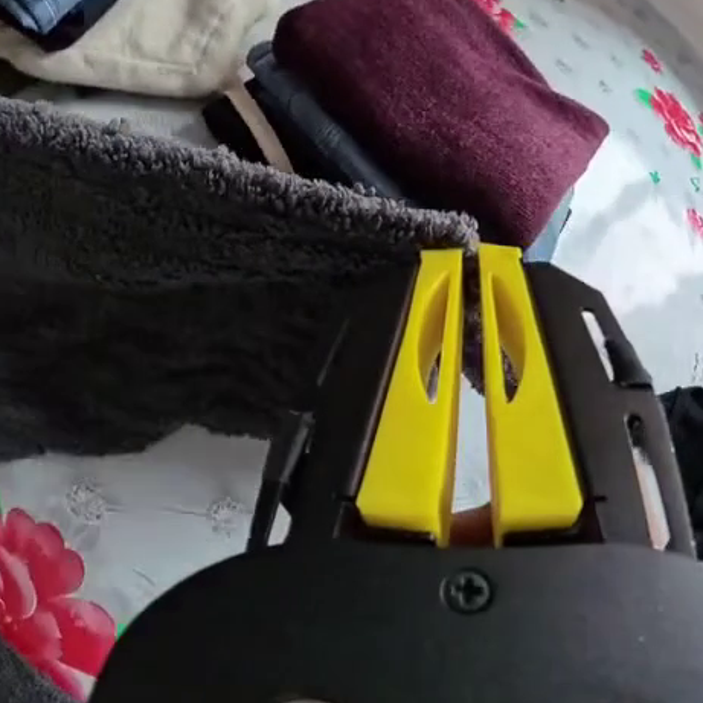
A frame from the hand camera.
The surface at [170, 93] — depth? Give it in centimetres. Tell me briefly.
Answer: 37.8 centimeters or so.
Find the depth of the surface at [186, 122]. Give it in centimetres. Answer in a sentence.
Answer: I'd estimate 39.3 centimeters.
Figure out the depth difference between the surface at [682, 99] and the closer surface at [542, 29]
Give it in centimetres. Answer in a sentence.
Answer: The surface at [682, 99] sits 12.4 centimeters further back.
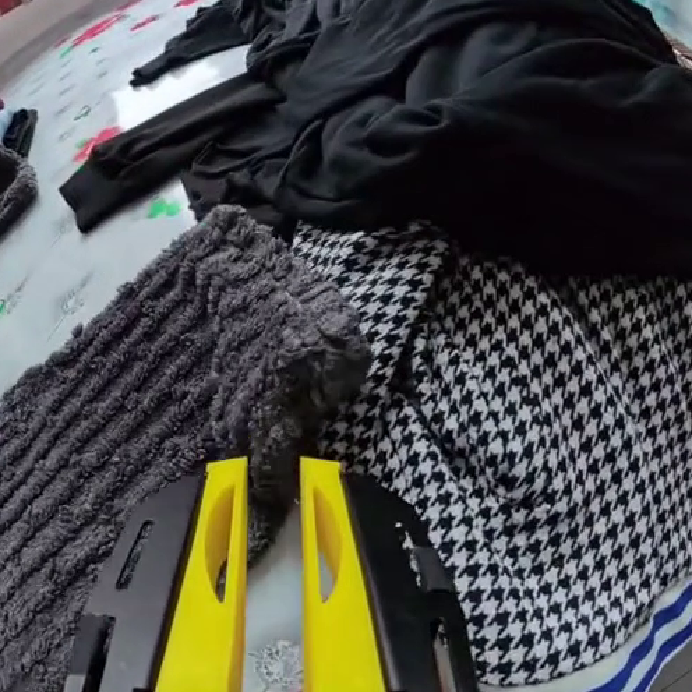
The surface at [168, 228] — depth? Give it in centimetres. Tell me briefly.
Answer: 35.5 centimeters or so.
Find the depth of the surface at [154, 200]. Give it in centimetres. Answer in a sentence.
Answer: I'd estimate 37.9 centimeters.
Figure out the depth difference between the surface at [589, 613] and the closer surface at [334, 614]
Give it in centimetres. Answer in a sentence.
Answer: The surface at [589, 613] sits 9.7 centimeters further back.
